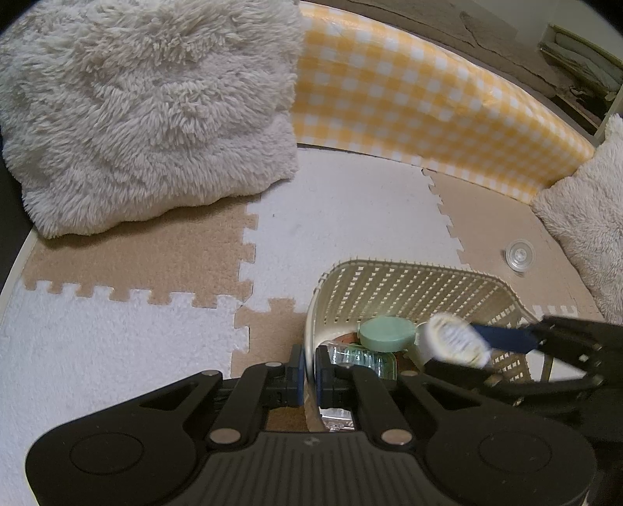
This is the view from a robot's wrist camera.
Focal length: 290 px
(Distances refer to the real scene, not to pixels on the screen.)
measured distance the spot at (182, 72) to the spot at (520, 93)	52 centimetres.
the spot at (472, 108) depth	34 centimetres.
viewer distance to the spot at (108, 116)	18 centimetres.
